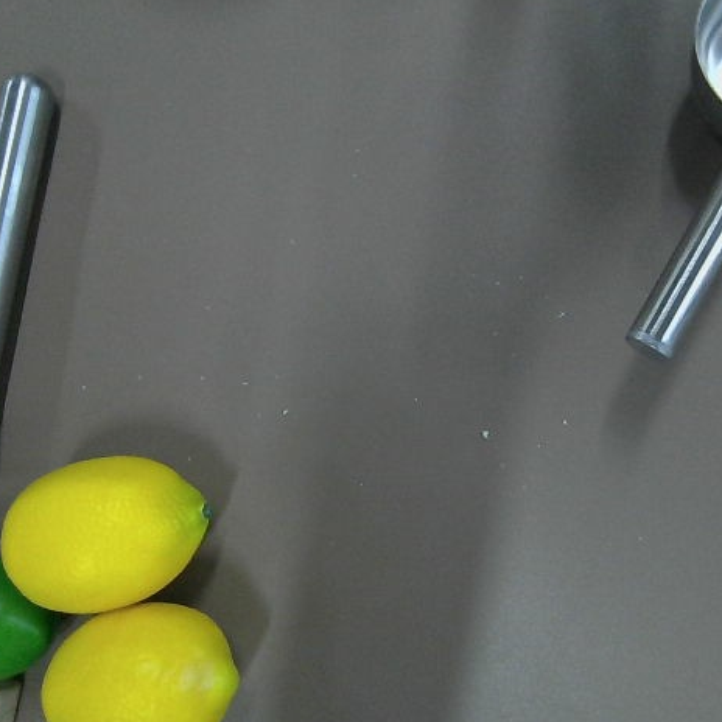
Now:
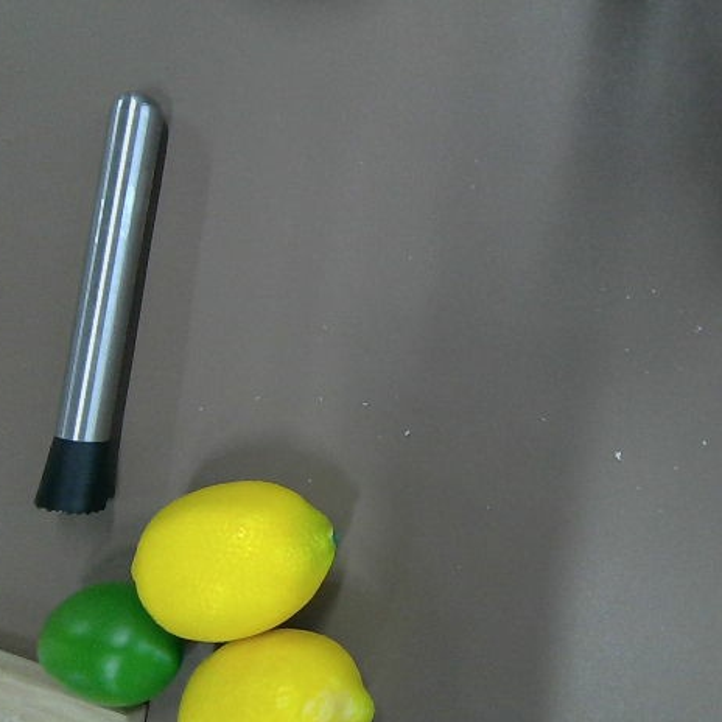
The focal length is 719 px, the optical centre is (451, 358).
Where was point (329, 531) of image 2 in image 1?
[199, 505]
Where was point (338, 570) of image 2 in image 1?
[213, 546]
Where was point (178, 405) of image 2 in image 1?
[61, 383]
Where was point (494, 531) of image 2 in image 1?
[366, 508]
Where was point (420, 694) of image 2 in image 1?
[292, 669]
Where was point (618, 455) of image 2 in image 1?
[485, 434]
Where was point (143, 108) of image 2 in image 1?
[34, 89]
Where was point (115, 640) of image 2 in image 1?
out of view
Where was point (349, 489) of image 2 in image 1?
[227, 467]
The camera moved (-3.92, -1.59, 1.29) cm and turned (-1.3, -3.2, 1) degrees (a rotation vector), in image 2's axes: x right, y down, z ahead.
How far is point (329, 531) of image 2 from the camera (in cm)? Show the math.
Same point in image 1: (199, 505)
Lens distortion: small
With the camera's turn undone = (199, 505) rotated by (1.3, 3.2, -1) degrees = (247, 490)
Shift in x = 247 - 329 = -82 px
Pixels from centre = 247 - 451 = -204 px
Depth = (focal length * move right - pixels from centre * move ahead) / shift = (719 * (-3.92) - (-204) * 1.29) / (-82) = (-2818.48 - (-263.16)) / (-82) = -2555.32 / (-82) = 31.2 cm
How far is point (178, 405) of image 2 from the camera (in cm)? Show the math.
Same point in image 1: (61, 383)
Lens distortion: small
With the camera's turn undone = (61, 383) rotated by (1.3, 3.2, -1) degrees = (112, 372)
Shift in x = 112 - 178 = -66 px
Pixels from centre = 112 - 451 = -339 px
Depth = (focal length * move right - pixels from centre * move ahead) / shift = (719 * (-3.92) - (-339) * 1.29) / (-66) = (-2818.48 - (-437.31)) / (-66) = -2381.17 / (-66) = 36.1 cm
